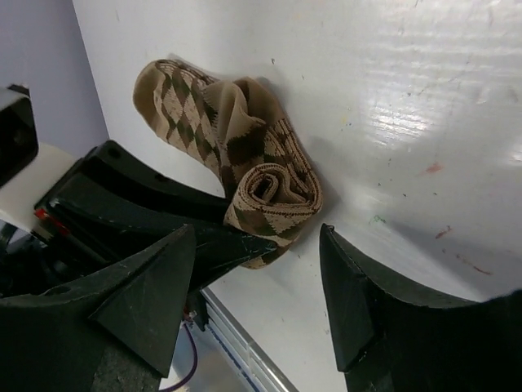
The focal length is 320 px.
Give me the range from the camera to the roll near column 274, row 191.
The roll near column 274, row 191 sits about 0.167 m away.

